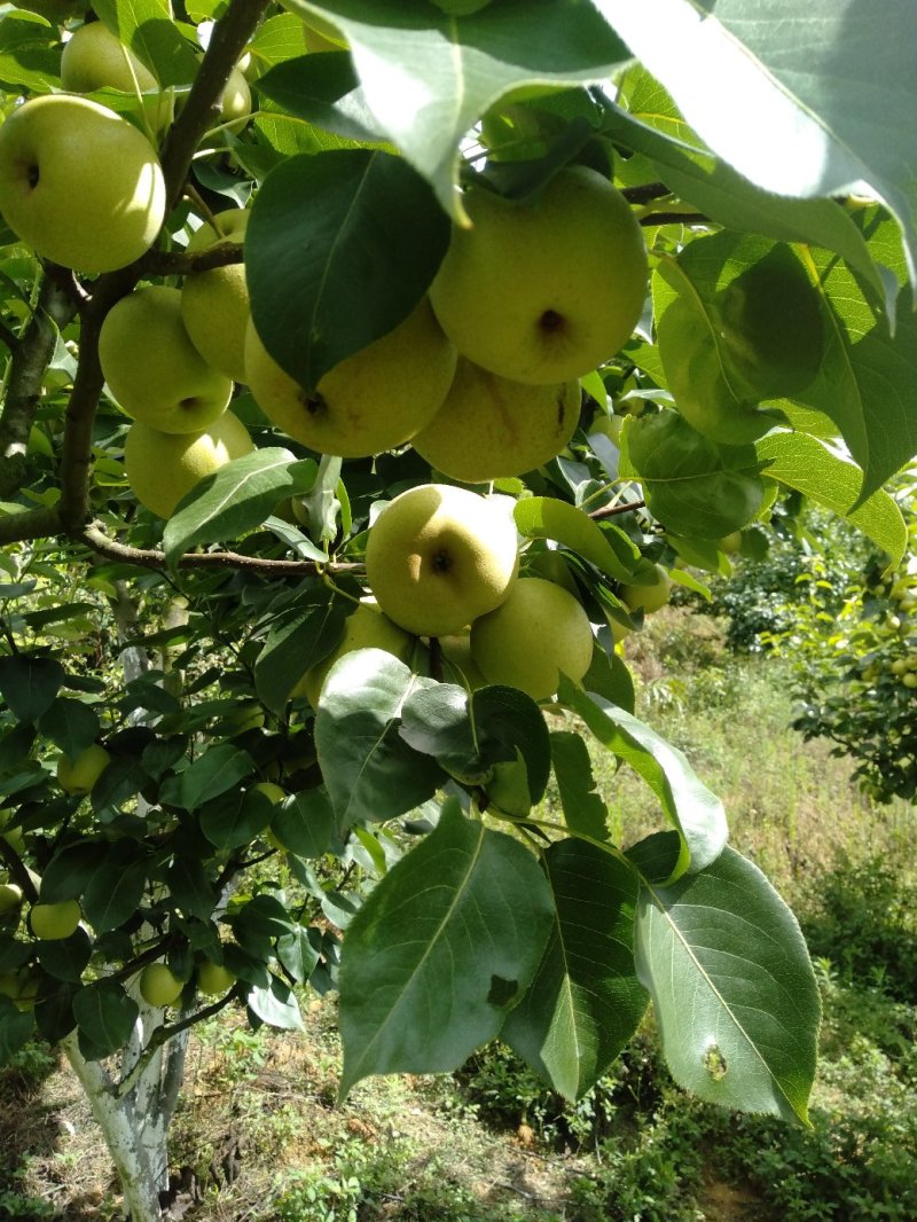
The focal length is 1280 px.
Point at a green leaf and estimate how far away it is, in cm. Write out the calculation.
Position in the image: (440, 950)
Opposite edges: (345, 1093), (507, 836)
Size in the image = √((507 - 345)² + (1093 - 836)²) = 304 px
Actual size ≈ 11.4 cm
Depth = focal length · actual size / size in the image = 1280 · 11.4 / 304 = 48.0 cm
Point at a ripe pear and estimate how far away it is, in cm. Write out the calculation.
Position in the image: (543, 279)
Opposite edges: (457, 347), (631, 213)
Size in the image = √((631 - 457)² + (347 - 213)²) = 220 px
Actual size ≈ 7.4 cm
Depth = focal length · actual size / size in the image = 1280 · 7.4 / 220 = 43.1 cm
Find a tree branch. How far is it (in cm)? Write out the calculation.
Position in the image: (205, 558)
Opposite edges: (0, 537), (360, 571)
Size in the image = √((360 - 0)² + (571 - 537)²) = 362 px
Actual size ≈ 22.6 cm
Depth = focal length · actual size / size in the image = 1280 · 22.6 / 362 = 79.9 cm
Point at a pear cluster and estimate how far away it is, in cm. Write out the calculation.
Position in the image: (461, 596)
Opposite edges: (366, 555), (590, 655)
Size in the image = √((590 - 366)² + (655 - 555)²) = 245 px
Actual size ≈ 12.7 cm
Depth = focal length · actual size / size in the image = 1280 · 12.7 / 245 = 66.4 cm
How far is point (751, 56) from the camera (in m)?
0.369
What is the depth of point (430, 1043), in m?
0.464
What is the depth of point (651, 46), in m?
0.356
